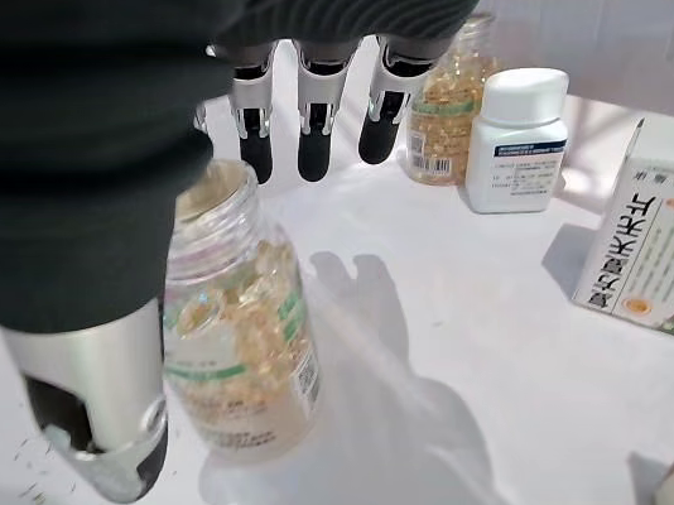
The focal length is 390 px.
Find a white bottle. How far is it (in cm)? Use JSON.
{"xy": [513, 131], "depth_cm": 19.8}
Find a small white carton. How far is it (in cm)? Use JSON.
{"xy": [643, 232], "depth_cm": 13.4}
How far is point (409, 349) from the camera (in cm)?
16.7
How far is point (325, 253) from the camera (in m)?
0.225
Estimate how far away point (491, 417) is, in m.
0.139
